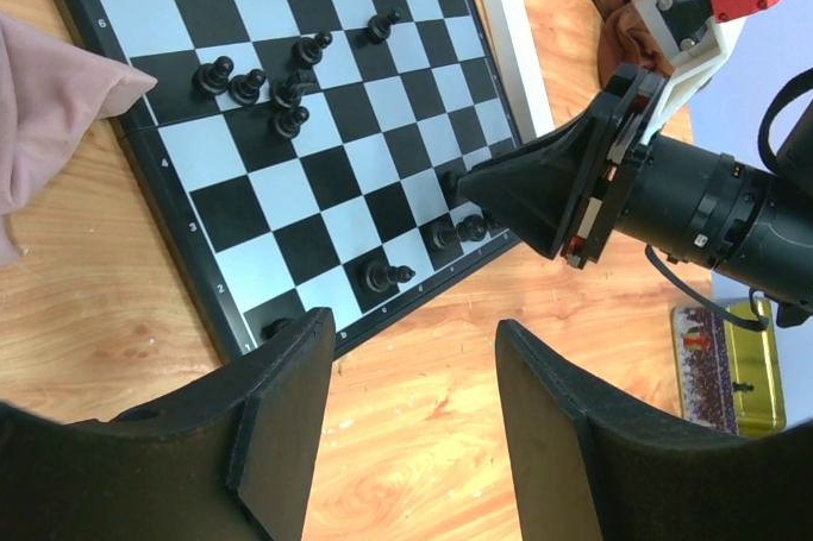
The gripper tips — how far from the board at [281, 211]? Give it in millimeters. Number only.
148
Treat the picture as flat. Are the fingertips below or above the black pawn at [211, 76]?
below
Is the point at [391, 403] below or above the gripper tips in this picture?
below
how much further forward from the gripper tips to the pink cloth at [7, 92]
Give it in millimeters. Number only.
75
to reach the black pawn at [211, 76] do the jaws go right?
no
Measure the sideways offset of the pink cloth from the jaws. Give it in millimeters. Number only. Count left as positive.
143
